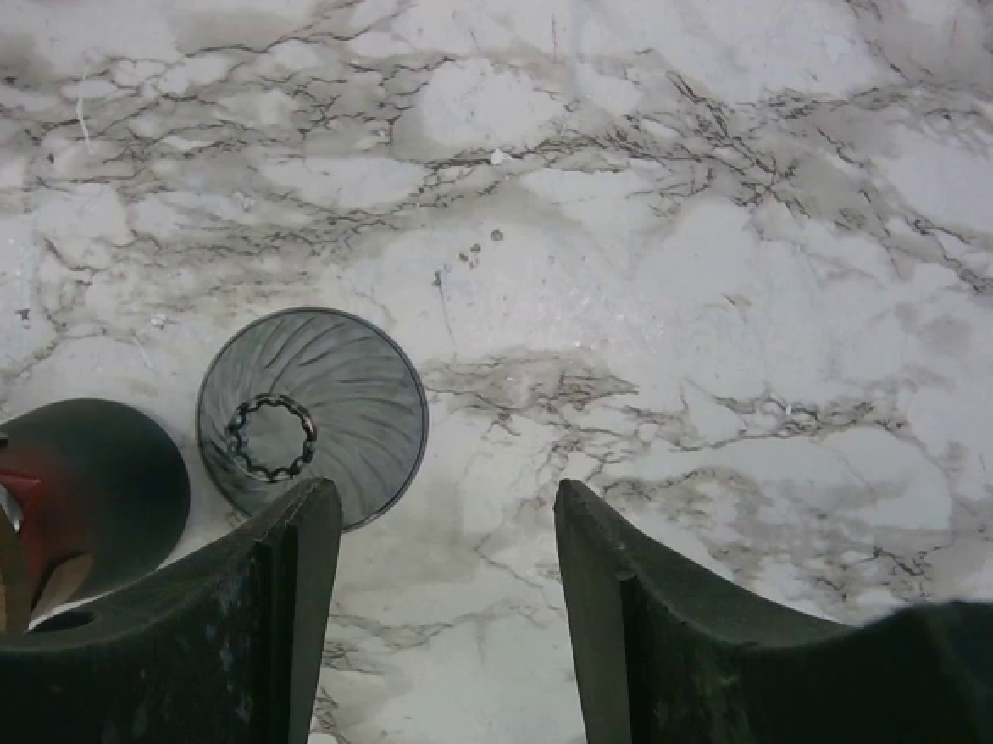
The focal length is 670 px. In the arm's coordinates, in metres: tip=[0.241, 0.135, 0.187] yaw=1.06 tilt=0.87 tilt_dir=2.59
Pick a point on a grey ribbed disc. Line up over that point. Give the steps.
Grey ribbed disc: at (300, 414)
Where the gripper would land: (441, 452)
Offset right in the picture ≈ -0.050 m
Offset up in the picture ≈ 0.019 m
Picture right, in the arm's axes = (cos(yaw), sin(yaw)) = (cos(1.06), sin(1.06)) = (0.489, 0.872)
Picture up, in the arm's axes = (-sin(yaw), cos(yaw)) = (-0.872, 0.489)
Move = offset right · picture right + offset up · picture up = -0.050 · (0.489, 0.872) + 0.019 · (-0.872, 0.489) = (-0.041, -0.034) m
Goal = tip + move = (0.241, 0.135) + (-0.041, -0.034) = (0.200, 0.101) m
Length of the move = √((-0.041)² + (-0.034)²) = 0.053 m
Already lined up (within 0.02 m)? 0.053 ≥ 0.02, so no
